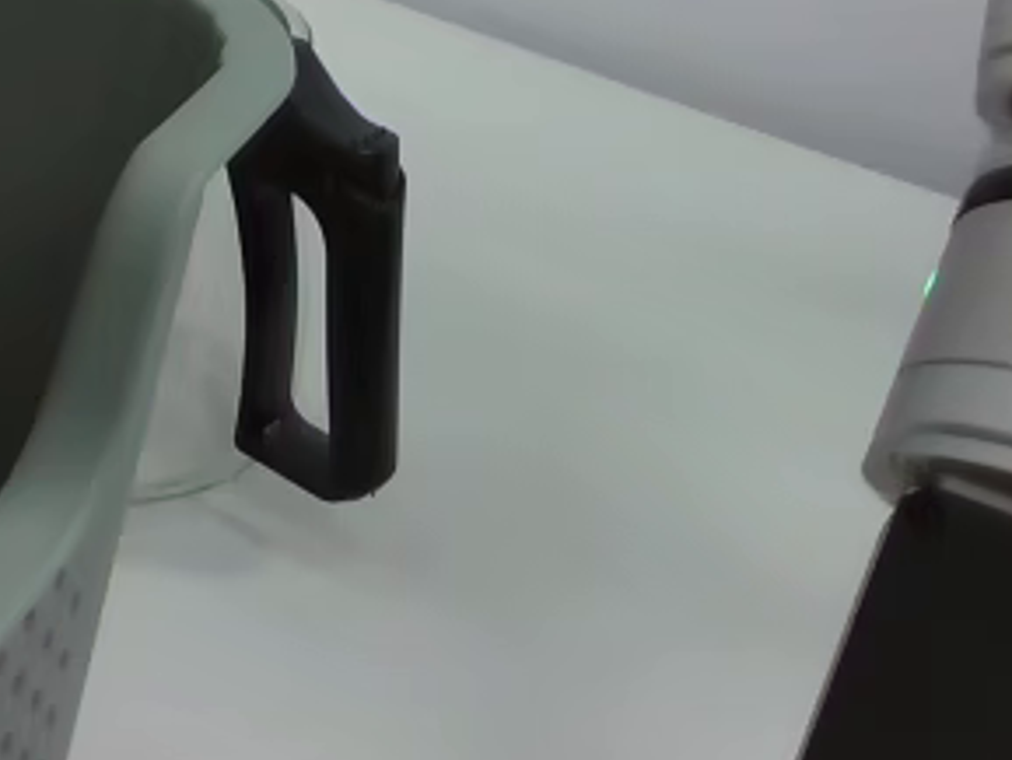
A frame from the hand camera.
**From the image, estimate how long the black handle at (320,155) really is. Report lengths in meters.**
0.11 m

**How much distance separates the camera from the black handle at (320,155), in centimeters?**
48 cm

